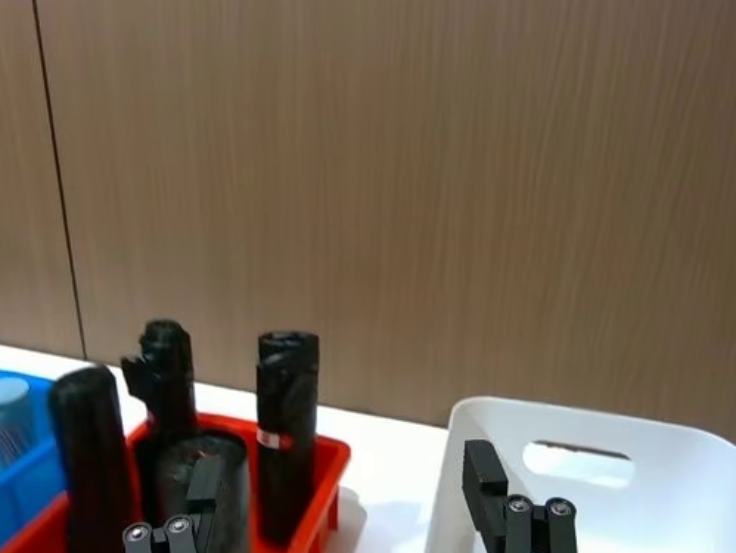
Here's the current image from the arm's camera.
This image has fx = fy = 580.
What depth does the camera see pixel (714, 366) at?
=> 53.0 centimeters
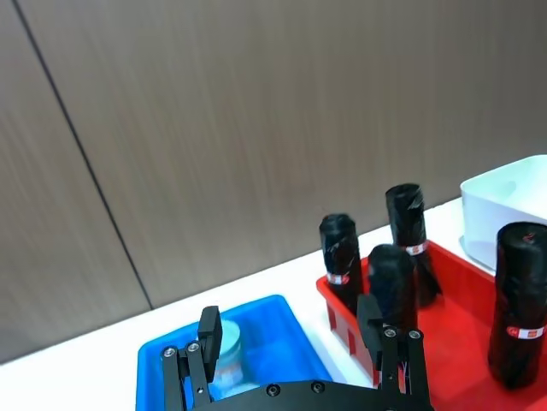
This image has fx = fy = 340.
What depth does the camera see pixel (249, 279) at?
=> 57.9 centimeters
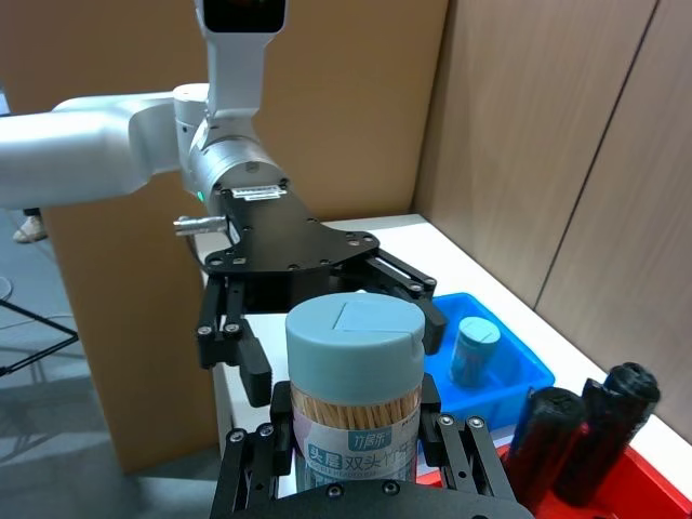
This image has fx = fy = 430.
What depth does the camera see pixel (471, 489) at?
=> 11.9 centimeters
